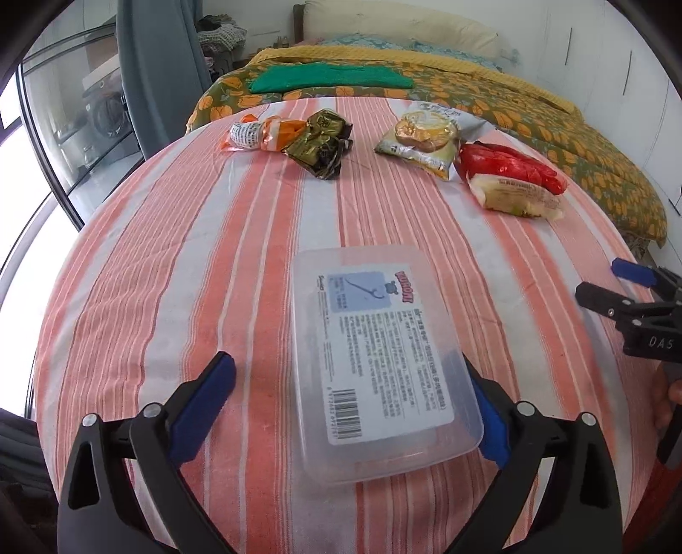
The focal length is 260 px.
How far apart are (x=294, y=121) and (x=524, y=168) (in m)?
0.222

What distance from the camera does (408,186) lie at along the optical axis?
199mm

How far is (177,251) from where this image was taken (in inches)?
6.14

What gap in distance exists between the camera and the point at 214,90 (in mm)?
373

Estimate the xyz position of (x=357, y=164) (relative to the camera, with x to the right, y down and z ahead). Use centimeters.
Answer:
(1.6, -10.9, 21.8)

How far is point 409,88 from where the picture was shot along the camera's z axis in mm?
413

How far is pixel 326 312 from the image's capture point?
9.3 centimetres

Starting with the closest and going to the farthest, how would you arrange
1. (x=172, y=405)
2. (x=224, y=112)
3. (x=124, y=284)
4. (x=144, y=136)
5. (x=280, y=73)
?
(x=172, y=405), (x=124, y=284), (x=224, y=112), (x=280, y=73), (x=144, y=136)

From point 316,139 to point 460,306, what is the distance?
0.174m

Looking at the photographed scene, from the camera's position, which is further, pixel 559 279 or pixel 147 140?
pixel 147 140

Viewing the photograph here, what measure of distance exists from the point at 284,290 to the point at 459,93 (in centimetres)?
58.6

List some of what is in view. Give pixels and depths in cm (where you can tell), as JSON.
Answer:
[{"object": "clear plastic container", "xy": [375, 354]}, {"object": "striped tablecloth", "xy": [170, 256], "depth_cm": 15.3}]

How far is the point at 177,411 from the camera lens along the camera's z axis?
0.065m

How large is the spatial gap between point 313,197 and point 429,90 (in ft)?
1.494

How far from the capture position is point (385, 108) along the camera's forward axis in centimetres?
33.3

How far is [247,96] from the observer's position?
0.385m

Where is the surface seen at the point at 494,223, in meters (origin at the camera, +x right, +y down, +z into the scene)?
(0.121, -0.048, 0.175)
